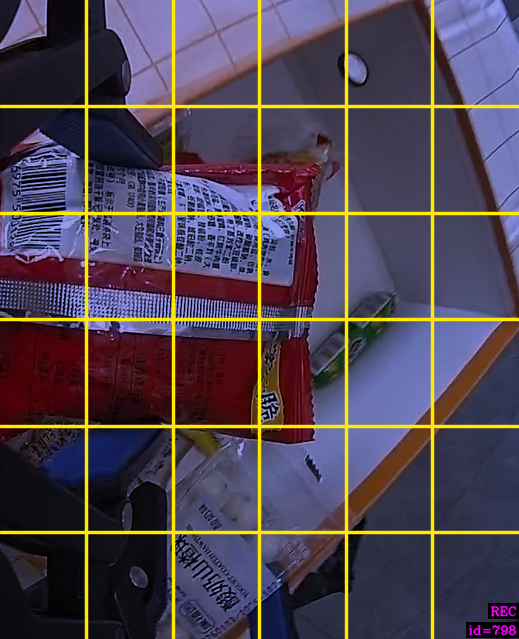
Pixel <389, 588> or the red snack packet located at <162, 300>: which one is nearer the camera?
The nearer one is the red snack packet located at <162, 300>.
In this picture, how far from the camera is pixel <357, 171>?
Somewhere near 0.368 m.
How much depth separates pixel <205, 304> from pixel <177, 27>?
By about 0.152 m.
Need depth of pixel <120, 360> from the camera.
The depth is 0.136 m.
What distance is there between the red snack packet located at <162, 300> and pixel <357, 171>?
It comes to 0.264 m.
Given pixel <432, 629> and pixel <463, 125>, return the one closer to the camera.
Looks like pixel <463, 125>.
